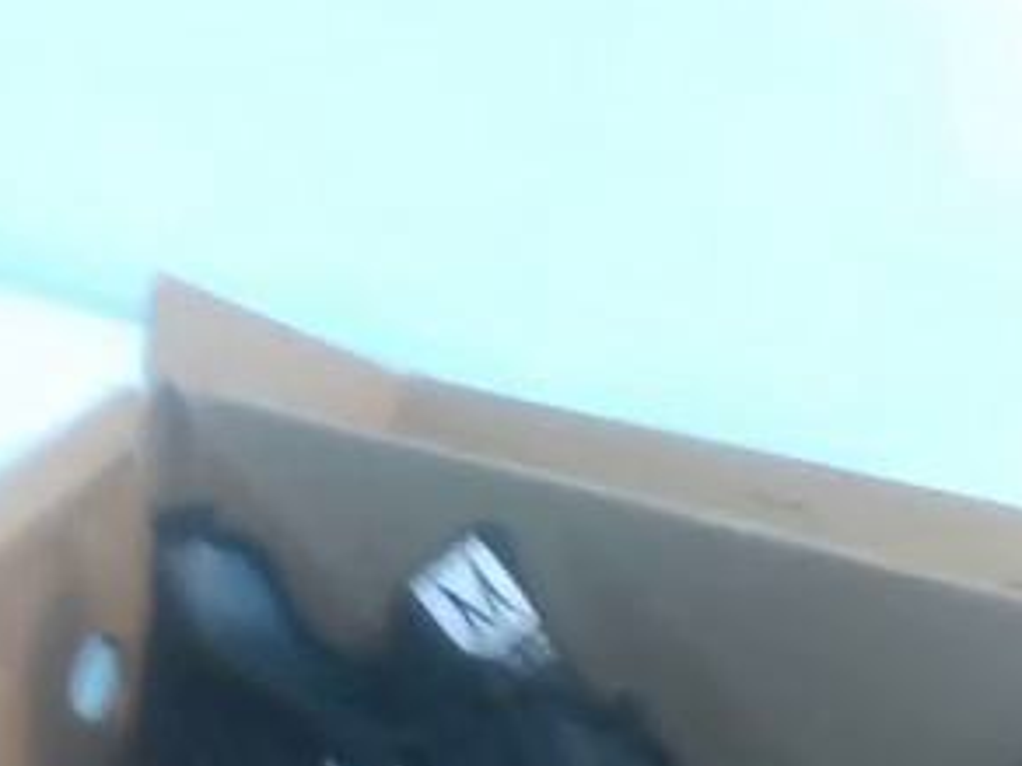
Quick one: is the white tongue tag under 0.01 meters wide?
no

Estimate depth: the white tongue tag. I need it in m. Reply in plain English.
It's about 0.576 meters away.

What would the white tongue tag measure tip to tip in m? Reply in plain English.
close to 0.039 meters

